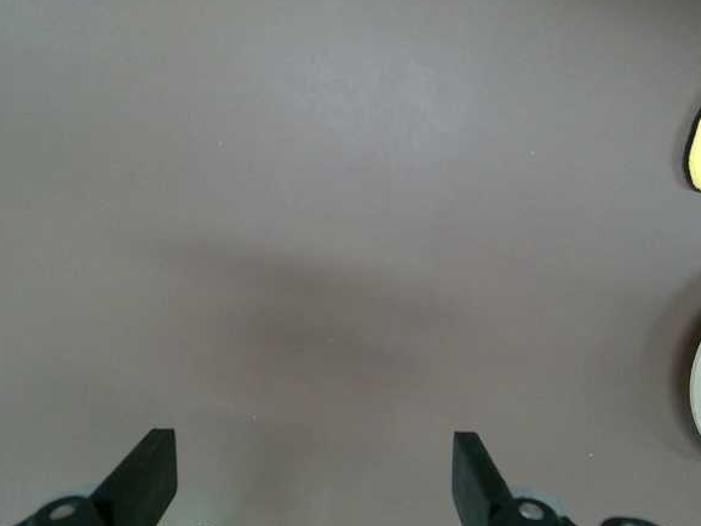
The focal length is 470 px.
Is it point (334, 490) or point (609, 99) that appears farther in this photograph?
point (334, 490)

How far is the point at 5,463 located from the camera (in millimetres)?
653

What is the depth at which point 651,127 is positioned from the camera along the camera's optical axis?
1.800ft

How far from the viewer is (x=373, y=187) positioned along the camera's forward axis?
0.567m

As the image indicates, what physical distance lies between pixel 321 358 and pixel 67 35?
0.492 m

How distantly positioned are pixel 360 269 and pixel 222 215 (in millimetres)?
183

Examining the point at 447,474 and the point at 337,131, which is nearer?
the point at 337,131

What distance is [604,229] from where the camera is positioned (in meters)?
0.573

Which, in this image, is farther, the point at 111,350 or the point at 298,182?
the point at 111,350

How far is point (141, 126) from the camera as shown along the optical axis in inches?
21.98

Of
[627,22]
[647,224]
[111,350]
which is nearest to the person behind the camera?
[627,22]

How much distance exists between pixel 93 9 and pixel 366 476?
2.225ft

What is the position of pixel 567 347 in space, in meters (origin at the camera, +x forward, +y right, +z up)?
(0.604, 0.280, -0.109)

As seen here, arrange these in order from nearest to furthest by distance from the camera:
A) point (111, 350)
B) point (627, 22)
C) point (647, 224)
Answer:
point (627, 22), point (647, 224), point (111, 350)

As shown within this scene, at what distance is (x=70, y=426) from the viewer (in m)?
0.640

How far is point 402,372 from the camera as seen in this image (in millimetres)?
614

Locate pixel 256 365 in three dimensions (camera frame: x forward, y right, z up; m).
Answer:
(0.615, -0.124, -0.135)

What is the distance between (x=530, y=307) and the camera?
595 mm

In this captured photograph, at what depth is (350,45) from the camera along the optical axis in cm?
53.6

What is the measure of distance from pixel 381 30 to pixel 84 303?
0.502 meters

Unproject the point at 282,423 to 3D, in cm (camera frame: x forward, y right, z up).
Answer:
(63.2, -9.2, -21.7)

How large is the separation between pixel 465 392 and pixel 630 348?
218 millimetres

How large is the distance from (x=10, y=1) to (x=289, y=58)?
328mm
